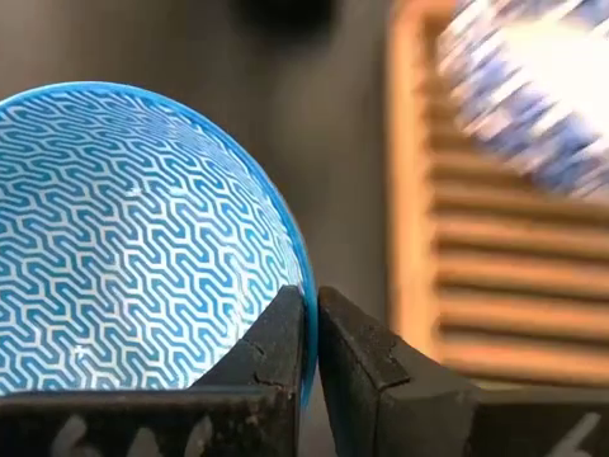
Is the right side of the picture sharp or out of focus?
The right side is out of focus, with soft, blurred edges.

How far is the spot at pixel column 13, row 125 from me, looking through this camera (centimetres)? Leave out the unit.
11.3

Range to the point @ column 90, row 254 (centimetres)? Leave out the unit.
13.5

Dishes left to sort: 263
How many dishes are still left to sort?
263 dishes

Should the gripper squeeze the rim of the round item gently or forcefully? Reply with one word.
Gently

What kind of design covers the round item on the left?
Interlocking white and blue geometric lines

